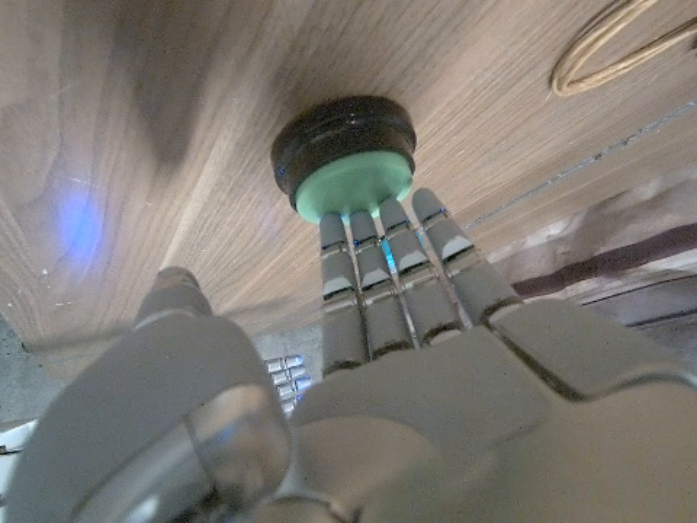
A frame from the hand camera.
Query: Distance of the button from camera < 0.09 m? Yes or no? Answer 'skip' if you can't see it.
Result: No
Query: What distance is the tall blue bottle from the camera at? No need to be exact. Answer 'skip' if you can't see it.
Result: skip
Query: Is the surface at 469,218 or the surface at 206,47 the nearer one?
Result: The surface at 206,47
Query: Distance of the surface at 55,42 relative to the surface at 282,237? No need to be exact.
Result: 0.21 m
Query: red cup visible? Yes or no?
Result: No
